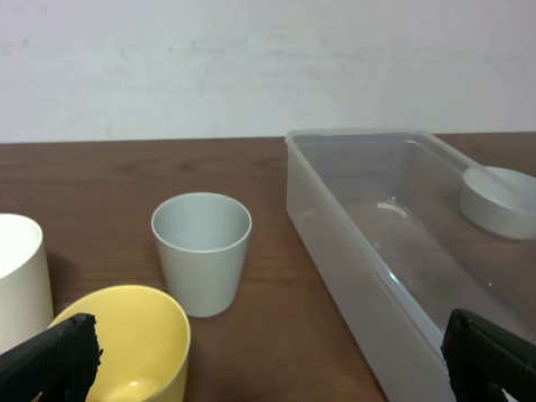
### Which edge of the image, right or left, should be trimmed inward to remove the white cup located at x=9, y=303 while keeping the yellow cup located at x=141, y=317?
left

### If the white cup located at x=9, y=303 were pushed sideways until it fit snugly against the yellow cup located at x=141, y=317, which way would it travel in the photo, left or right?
right

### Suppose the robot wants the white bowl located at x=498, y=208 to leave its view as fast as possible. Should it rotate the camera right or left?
left

